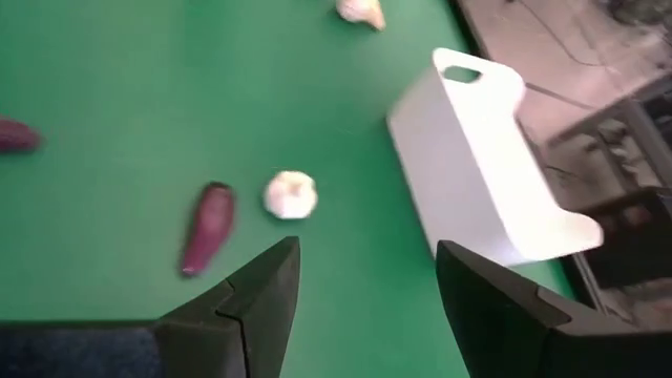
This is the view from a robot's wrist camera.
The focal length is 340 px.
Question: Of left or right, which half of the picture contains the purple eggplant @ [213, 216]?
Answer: left

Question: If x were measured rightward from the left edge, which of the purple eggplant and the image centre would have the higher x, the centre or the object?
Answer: the centre

